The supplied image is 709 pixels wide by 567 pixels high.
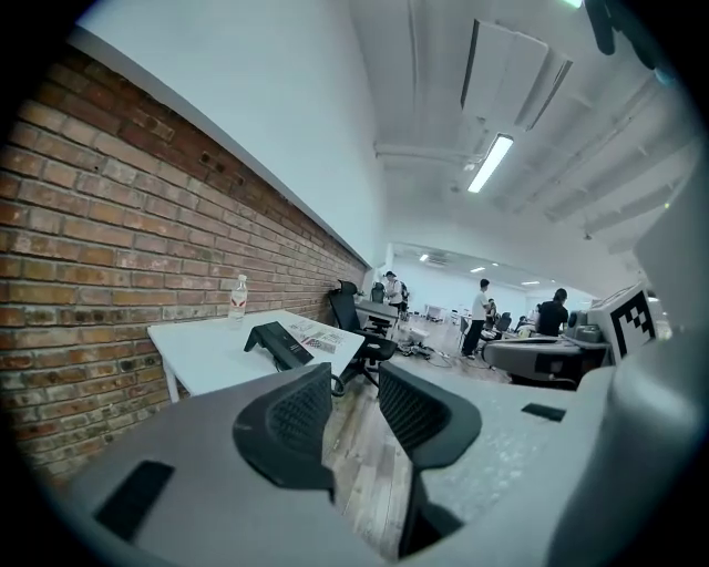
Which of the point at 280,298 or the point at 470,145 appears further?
the point at 470,145

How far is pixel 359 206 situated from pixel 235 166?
142.9 cm

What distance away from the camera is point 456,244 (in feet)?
10.275

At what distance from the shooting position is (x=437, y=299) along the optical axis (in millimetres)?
4783

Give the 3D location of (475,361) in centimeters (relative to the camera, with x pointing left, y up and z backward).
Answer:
(-250.8, -165.0, -291.0)

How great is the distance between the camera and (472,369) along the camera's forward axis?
253.0 cm

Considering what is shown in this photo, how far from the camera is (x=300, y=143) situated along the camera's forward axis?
2.286 ft

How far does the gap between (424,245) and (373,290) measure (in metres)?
1.450

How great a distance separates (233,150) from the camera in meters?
0.444

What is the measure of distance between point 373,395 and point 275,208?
181.0 centimetres

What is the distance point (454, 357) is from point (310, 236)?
11.741 feet

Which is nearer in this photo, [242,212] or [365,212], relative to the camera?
[242,212]

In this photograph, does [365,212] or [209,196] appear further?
[365,212]

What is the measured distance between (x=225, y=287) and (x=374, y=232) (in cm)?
255.3

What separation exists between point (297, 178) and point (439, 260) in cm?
477.4

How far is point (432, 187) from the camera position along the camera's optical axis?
289.7cm

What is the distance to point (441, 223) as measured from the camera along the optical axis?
3.159m

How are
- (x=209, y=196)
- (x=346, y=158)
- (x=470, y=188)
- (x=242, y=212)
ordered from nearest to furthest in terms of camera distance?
(x=209, y=196)
(x=242, y=212)
(x=346, y=158)
(x=470, y=188)

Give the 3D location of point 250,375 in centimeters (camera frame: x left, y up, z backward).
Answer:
(28.5, -25.0, -37.5)

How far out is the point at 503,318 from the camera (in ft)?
11.308

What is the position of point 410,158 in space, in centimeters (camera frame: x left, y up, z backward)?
(-72.0, 167.7, -188.8)

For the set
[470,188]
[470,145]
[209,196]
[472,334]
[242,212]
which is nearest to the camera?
[209,196]

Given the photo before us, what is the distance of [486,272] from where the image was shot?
4.280 meters
